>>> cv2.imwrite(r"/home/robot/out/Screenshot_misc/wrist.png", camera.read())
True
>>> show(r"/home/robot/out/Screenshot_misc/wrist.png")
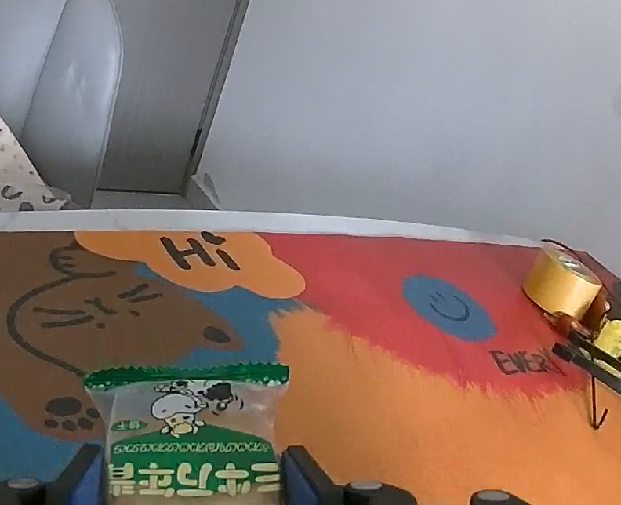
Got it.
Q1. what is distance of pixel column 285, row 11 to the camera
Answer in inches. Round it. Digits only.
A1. 66

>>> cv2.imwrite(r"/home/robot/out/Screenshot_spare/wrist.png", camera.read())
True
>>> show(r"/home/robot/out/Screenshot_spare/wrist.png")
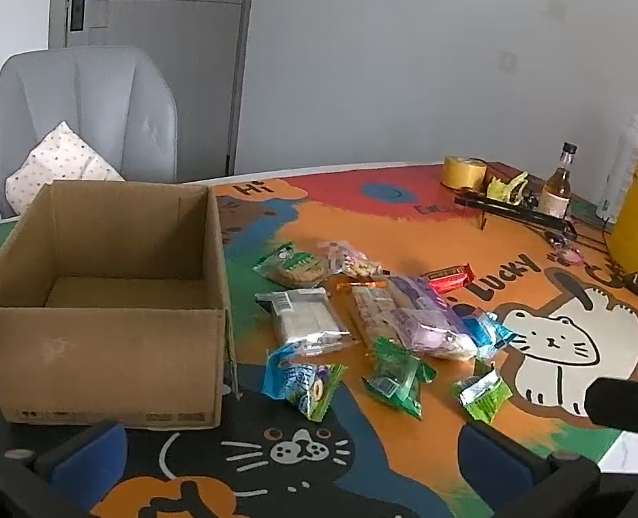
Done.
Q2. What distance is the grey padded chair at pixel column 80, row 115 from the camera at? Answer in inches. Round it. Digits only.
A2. 43

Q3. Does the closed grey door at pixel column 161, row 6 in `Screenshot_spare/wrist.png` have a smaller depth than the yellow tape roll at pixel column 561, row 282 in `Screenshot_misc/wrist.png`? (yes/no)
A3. no

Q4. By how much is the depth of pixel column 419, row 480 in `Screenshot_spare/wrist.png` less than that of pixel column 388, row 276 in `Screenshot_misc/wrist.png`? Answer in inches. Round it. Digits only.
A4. 8

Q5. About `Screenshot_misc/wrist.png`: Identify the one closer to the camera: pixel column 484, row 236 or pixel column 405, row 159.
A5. pixel column 484, row 236

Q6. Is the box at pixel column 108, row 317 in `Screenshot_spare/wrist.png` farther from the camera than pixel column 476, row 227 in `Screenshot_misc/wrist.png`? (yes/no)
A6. no

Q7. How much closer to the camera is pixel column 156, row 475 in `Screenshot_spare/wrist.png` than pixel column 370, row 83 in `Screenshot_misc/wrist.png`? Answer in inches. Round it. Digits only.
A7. 44

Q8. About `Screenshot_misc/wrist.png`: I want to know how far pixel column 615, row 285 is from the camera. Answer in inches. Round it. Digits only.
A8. 32

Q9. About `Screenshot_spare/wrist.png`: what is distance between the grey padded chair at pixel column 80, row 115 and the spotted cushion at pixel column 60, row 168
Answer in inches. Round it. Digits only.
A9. 6

